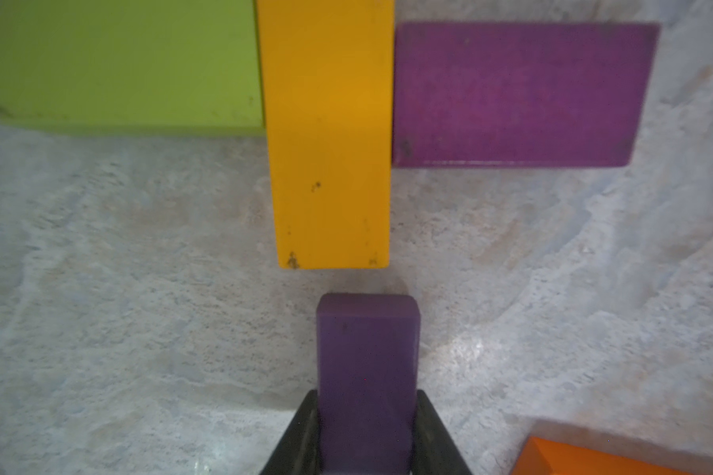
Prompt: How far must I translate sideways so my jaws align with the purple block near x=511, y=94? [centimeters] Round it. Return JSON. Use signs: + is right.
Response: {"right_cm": 3}

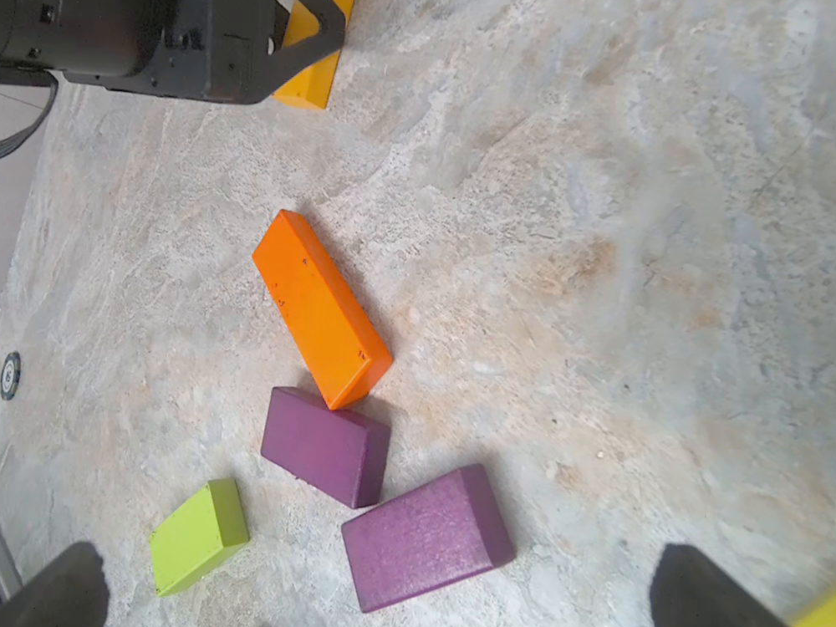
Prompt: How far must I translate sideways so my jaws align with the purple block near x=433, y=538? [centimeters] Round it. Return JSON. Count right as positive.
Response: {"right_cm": 2}

